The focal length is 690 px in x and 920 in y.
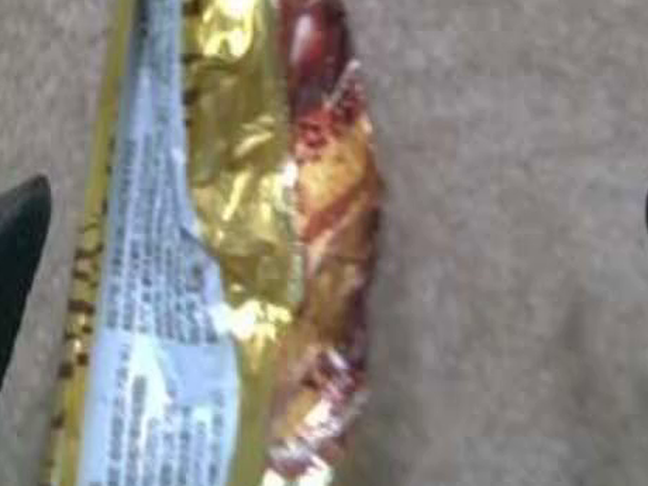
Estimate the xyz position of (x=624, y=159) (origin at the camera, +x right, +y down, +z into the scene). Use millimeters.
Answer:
(87, -18, 203)

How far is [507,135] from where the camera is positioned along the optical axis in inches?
7.98

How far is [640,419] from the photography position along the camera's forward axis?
19.7cm

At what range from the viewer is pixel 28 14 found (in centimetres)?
19.9

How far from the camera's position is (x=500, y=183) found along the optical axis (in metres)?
0.201

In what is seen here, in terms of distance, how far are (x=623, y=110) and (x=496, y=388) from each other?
0.072 meters

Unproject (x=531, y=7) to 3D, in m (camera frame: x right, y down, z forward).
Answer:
(0.062, -0.053, 0.206)

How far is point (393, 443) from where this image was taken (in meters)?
0.194

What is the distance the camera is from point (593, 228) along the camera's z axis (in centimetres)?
20.1

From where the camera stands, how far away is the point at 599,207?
0.202 m

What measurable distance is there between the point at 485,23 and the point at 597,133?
0.040 metres

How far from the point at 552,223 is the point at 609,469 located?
5.2cm

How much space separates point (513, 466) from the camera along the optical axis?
0.195 m

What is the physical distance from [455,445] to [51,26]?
5.82 inches

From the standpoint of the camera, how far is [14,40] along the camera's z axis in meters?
0.198

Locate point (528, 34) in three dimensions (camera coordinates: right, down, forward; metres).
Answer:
(0.061, -0.047, 0.206)
